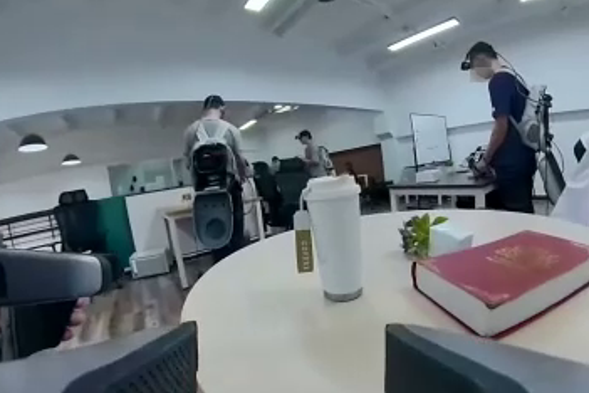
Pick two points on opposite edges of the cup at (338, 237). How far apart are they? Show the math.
Real span: about 7.3 cm
Edges: (312, 239), (359, 237)
Span in pixels = sqrt((359 - 312)^2 + (239 - 237)^2) = 47 px
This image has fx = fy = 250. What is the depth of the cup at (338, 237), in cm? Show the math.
Distance from the camera = focal length * real span / span in pixels = 250 * 7.3 / 47 = 38.8 cm
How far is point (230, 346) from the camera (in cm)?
31.3
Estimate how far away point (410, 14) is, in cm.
348.0
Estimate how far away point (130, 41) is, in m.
2.770
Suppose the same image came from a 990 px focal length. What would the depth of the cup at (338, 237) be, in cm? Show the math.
Distance from the camera = focal length * real span / span in pixels = 990 * 7.3 / 47 = 153.8 cm
